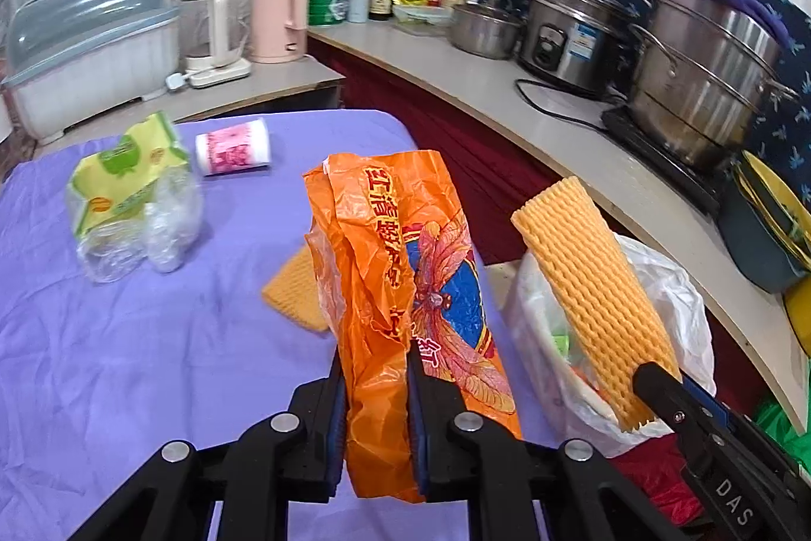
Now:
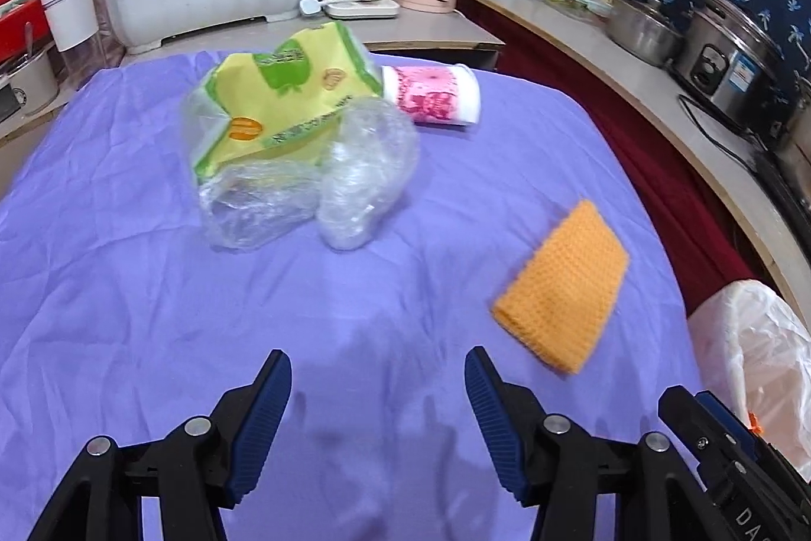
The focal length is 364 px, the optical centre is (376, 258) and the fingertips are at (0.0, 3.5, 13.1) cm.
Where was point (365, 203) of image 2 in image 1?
[169, 239]
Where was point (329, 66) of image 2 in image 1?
[154, 147]
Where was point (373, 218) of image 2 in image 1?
[180, 248]
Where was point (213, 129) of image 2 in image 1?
[80, 209]
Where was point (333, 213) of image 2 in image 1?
[152, 249]
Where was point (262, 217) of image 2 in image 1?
[117, 259]
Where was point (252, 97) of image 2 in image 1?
[100, 183]
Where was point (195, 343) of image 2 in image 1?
[84, 344]
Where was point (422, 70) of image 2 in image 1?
[227, 131]
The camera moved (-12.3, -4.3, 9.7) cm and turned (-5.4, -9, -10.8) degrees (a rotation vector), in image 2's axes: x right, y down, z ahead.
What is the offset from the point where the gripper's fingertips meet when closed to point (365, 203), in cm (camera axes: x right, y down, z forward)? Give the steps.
Match in image 1: (169, 239)
Lens distortion: too large to triangulate
Depth ≈ 21.1 cm
Right of the camera = (x - centre x) * depth / focal length = (365 - 376) * 21.1 / 364 = -0.6 cm
Down from the camera = (y - centre y) * depth / focal length = (203 - 258) * 21.1 / 364 = -3.2 cm
From the fingertips = (right, down, depth) - fingertips = (-0.6, -3.2, 21.1) - (0.0, 3.5, 13.1) = (-0.6, -6.7, 8.0) cm
Would the fingertips close on that exact spot? no
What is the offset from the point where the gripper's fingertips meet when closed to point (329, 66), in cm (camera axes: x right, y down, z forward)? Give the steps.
Match in image 1: (154, 147)
Lens distortion: too large to triangulate
Depth ≈ 25.0 cm
Right of the camera ≈ -3.6 cm
Down from the camera ≈ -14.7 cm
From the fingertips = (right, down, depth) - fingertips = (-3.6, -14.7, 25.0) - (0.0, 3.5, 13.1) = (-3.6, -18.2, 11.9) cm
Would the fingertips close on that exact spot? no
